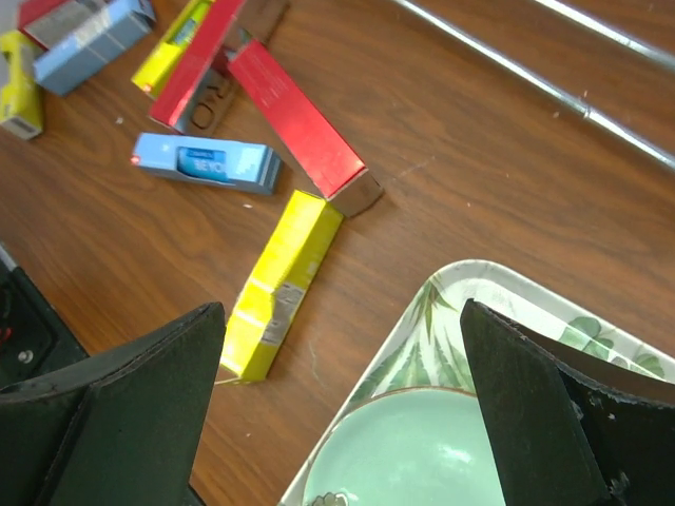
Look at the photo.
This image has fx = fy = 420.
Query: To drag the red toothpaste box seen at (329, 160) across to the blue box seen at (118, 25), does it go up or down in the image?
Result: up
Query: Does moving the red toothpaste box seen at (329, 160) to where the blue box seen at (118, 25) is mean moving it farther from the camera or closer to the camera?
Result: farther
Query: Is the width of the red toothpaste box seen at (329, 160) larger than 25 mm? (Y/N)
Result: Y
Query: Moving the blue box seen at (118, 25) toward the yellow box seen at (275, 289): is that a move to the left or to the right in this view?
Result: right
